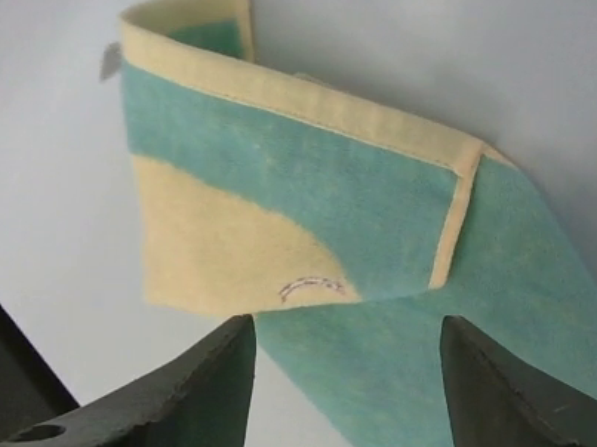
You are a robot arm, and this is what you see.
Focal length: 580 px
### Could you work out the distance between point (384, 227) and point (307, 218) (inches)?
Approx. 1.4 inches

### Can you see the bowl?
No

